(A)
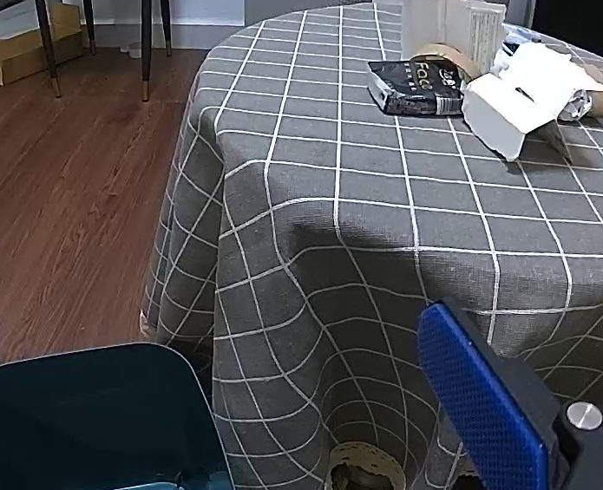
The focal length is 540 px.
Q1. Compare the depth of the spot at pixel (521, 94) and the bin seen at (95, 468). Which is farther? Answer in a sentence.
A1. That's the bin seen at (95, 468).

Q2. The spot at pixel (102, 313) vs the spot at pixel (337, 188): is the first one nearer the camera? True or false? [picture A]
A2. false

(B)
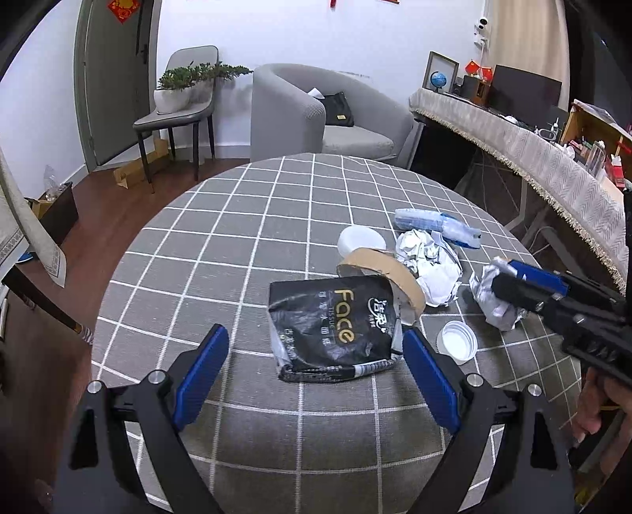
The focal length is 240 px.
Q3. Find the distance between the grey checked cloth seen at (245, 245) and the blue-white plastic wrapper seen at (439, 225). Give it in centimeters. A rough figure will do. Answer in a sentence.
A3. I'd say 15 centimetres.

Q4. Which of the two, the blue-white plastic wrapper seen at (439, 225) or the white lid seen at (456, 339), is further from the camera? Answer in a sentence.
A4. The blue-white plastic wrapper lies farther out.

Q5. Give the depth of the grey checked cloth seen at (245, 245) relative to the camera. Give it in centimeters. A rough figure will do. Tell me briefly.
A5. 19 centimetres from the camera.

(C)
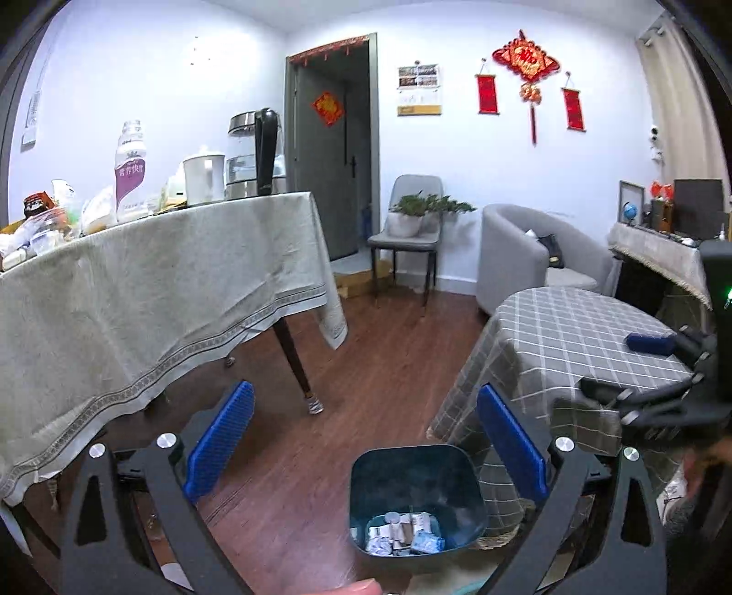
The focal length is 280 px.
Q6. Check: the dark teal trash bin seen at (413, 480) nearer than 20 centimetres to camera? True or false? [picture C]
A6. false

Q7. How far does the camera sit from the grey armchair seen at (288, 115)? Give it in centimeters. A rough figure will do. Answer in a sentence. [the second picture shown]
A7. The depth is 76 centimetres.

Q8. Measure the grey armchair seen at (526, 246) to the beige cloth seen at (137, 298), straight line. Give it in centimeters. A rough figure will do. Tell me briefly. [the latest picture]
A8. Straight line: 128 centimetres.

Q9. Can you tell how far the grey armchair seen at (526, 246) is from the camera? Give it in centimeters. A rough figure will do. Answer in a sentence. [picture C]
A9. It's roughly 104 centimetres from the lens.

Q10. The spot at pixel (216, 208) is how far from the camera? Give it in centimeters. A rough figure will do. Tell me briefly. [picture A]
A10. About 42 centimetres.

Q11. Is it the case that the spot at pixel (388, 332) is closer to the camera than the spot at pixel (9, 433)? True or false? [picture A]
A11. true

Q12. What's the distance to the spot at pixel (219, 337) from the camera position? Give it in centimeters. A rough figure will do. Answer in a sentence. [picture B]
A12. Its depth is about 10 centimetres.

